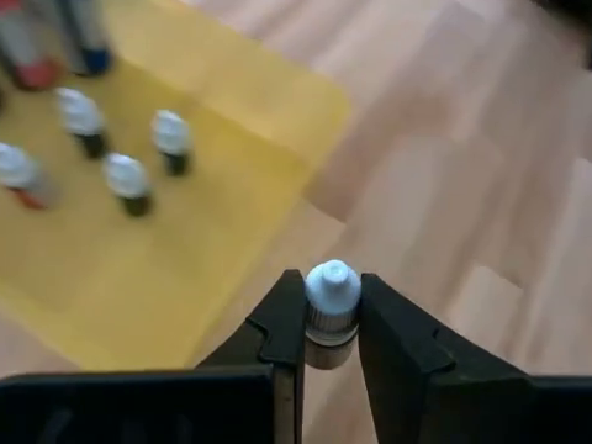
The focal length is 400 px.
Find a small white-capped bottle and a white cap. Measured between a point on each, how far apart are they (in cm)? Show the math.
Small white-capped bottle: at (15, 172), depth ≈ 20.4 cm
White cap: at (172, 130), depth ≈ 22.6 cm
Difference in the image plane ≈ 7.9 cm
Depth difference = 22.6 - 20.4 = 2.2 cm
Total distance = √(difference in the image plane² + depth difference²) = √(7.9² + 2.2²) = 8.2 cm
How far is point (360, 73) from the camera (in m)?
0.33
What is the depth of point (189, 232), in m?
0.24
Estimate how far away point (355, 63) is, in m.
0.34
